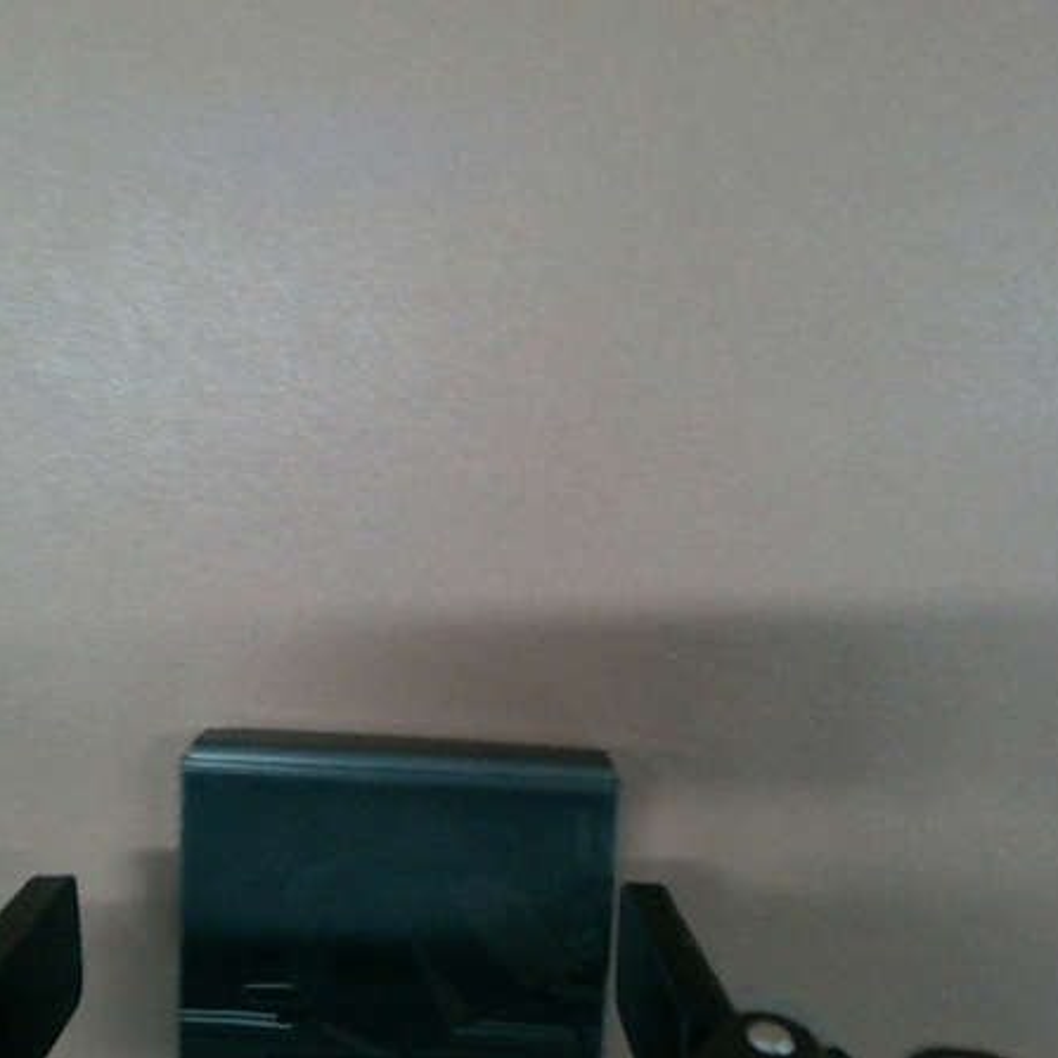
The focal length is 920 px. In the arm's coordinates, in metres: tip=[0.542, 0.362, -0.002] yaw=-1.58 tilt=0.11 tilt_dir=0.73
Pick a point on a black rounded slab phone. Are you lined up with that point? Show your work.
Black rounded slab phone: at (398, 924)
Spot straight below the gripper: (357, 905)
Gap right in the image ≈ 0.008 m
Gap up in the image ≈ 0.000 m
Image right, in the arm's axes = (cos(yaw), sin(yaw)) = (cos(-1.58), sin(-1.58)) = (-0.009, -1.000)
Image up, in the arm's axes = (-sin(yaw), cos(yaw)) = (1.000, -0.009)
Move = gap right × image right + gap up × image up = 0.008 × (-0.009, -1.000) + 0.000 × (1.000, -0.009) = (0.000, -0.008) m
New position = tip + move = (0.542, 0.362) + (0.000, -0.008) = (0.542, 0.354) m
Distance to move = √(0.000² + (-0.008)²) = 0.008 m
Lined up (within 0.02 m)? 0.008 < 0.02, so yes
